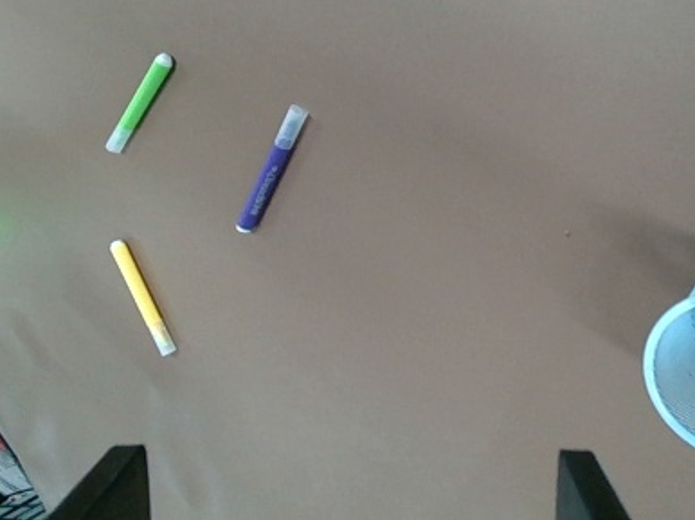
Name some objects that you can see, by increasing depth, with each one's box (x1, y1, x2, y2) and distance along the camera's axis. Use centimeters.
1. purple marker: [236, 104, 308, 234]; 58.7 cm
2. green marker: [106, 52, 175, 153]; 63.7 cm
3. yellow marker: [110, 239, 176, 356]; 73.4 cm

